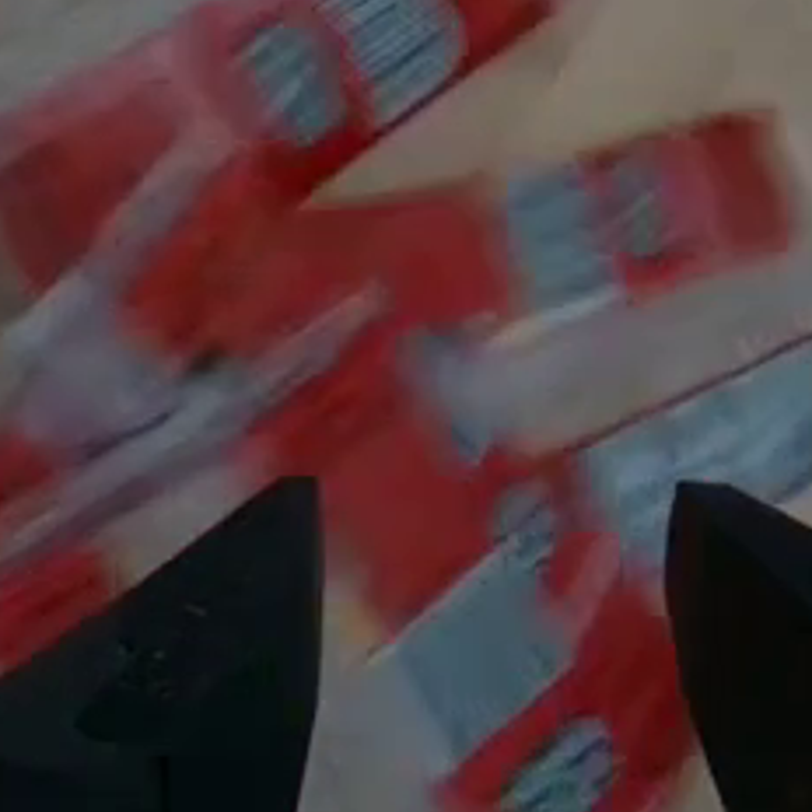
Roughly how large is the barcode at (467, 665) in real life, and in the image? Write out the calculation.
True size ~ 2.9 cm
Endpoints: (421, 702), (542, 606)
Apparent size = sqrt((542 - 421)**2 + (702 - 606)**2) = 154 px
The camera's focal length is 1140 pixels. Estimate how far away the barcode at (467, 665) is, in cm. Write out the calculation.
Distance = focal length * true size / apparent size = 1140 * 2.9 / 154 = 21.5 cm
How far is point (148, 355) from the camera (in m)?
0.19
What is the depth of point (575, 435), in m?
0.25
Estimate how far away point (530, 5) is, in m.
0.27
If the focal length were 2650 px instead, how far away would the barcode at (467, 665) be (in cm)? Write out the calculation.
Distance = focal length * true size / apparent size = 2650 * 2.9 / 154 = 49.9 cm
